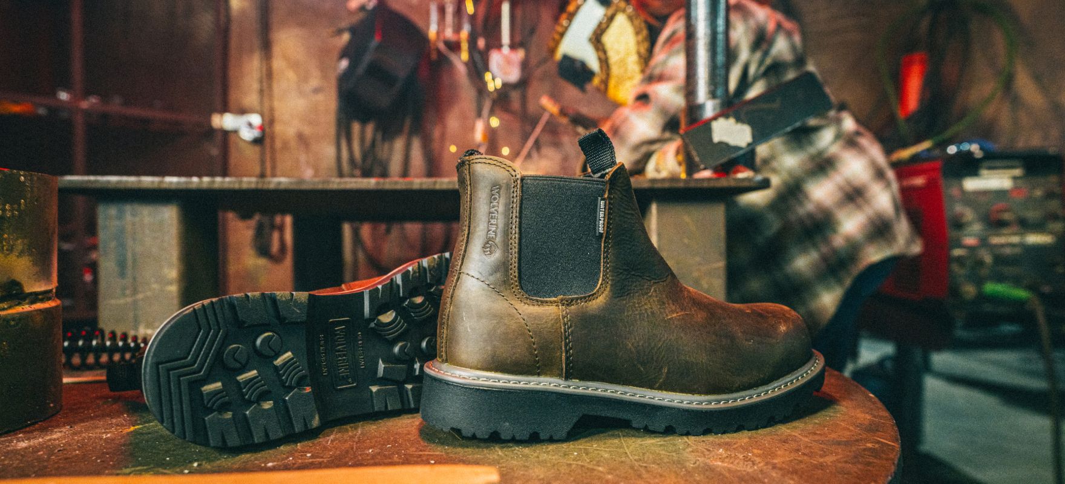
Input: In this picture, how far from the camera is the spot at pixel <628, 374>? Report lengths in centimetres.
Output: 46.7
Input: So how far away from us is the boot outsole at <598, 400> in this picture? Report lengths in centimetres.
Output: 46.1
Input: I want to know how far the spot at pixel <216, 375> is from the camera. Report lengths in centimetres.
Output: 42.9
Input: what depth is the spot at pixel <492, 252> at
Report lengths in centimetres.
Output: 45.5
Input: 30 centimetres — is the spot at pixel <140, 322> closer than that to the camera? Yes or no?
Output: No.
